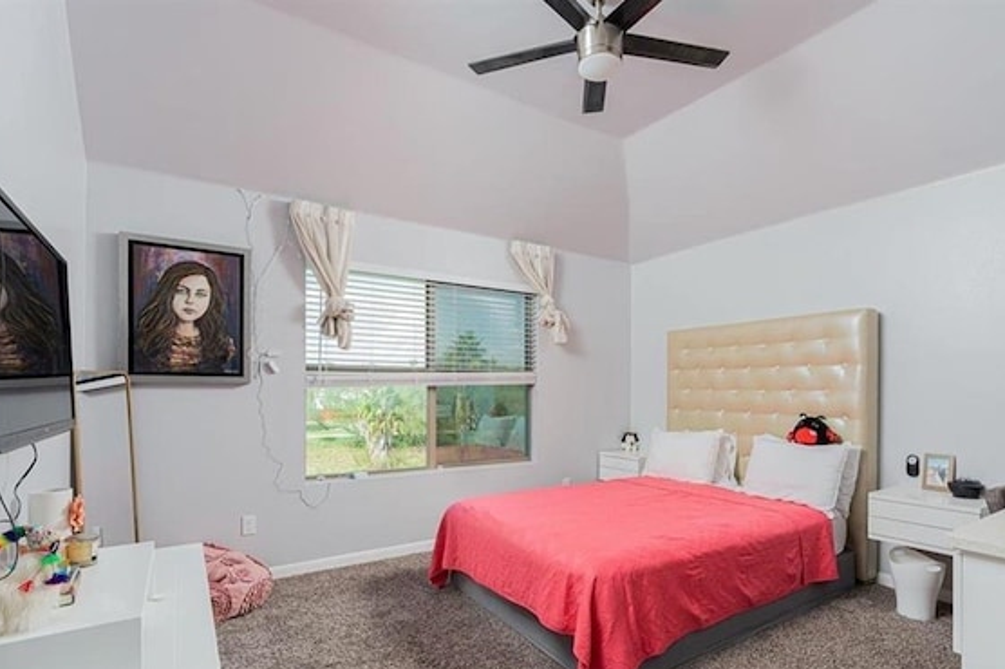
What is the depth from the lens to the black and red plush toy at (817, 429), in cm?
346.1
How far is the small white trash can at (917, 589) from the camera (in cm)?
280.1
